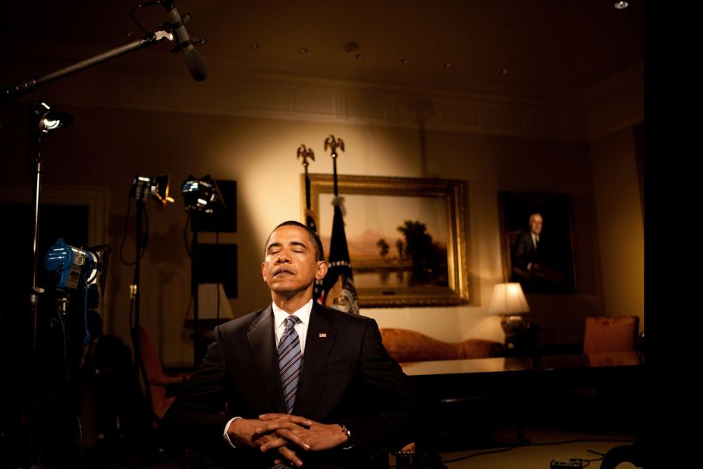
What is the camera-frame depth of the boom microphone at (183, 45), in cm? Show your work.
Edges: (174, 0), (194, 80)
Physical size parallel to the image plane ≈ 37.2 cm
Apparent size = √((194 - 174)² + (80 - 0)²) = 82 px
Focal length ≈ 570 px
Distance = focal length · physical size / apparent size = 570 · 37.2 / 82 = 258.6 cm
